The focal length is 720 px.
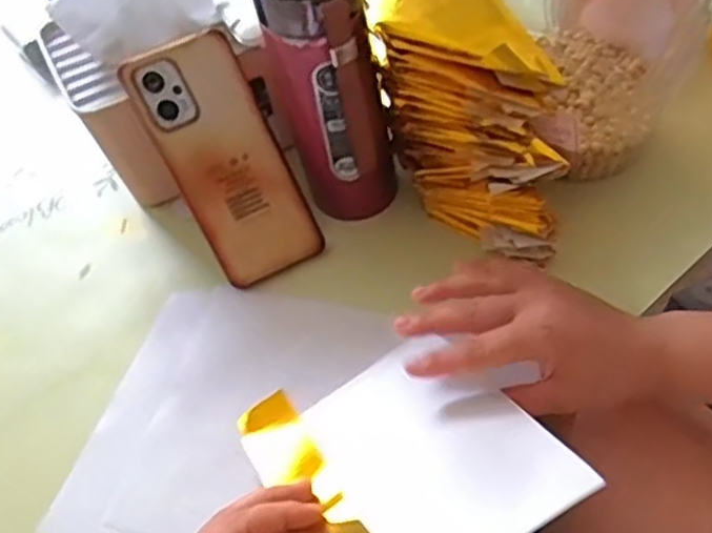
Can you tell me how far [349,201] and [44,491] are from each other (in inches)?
11.21

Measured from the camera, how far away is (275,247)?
0.546 metres

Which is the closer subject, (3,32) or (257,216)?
(257,216)

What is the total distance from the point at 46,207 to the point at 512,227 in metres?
0.377

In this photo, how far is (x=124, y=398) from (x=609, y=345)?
0.328 m

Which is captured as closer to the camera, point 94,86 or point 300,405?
point 300,405

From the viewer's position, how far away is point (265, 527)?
0.365 meters

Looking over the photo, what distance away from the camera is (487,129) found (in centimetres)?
46.5

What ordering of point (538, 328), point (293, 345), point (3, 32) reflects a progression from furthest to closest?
point (3, 32) → point (293, 345) → point (538, 328)

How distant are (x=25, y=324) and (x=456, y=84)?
35.8 centimetres

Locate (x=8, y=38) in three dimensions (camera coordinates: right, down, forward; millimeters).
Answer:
(-302, -198, 740)

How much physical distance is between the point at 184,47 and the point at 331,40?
13.1cm

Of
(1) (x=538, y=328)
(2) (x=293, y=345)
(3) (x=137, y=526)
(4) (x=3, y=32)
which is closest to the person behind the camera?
(1) (x=538, y=328)

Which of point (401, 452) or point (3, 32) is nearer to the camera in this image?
point (401, 452)

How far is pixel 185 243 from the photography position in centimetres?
58.1

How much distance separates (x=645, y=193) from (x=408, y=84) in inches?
9.36

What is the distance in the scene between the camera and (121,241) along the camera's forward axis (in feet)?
1.973

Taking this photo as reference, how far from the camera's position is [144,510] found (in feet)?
1.511

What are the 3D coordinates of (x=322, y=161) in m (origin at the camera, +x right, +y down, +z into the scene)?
(-0.020, -0.072, 0.537)

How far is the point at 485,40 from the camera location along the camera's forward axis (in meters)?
0.426

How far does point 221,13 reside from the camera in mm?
558

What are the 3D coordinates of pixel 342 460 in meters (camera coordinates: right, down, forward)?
(-0.007, 0.115, 0.416)

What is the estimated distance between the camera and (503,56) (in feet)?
1.343
